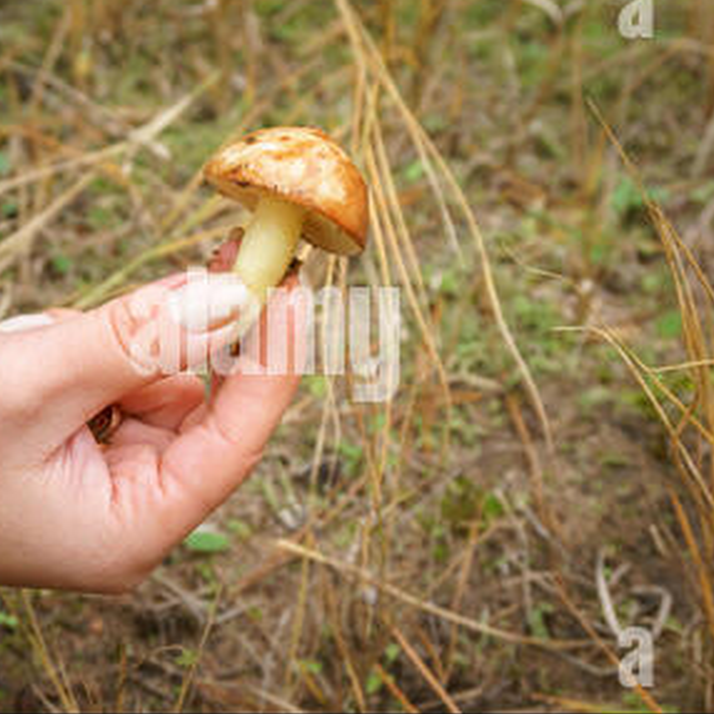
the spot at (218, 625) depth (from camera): 0.420 meters
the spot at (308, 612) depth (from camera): 0.418 meters
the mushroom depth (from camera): 0.315 meters
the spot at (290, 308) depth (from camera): 0.334 meters
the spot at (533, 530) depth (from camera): 0.435 meters
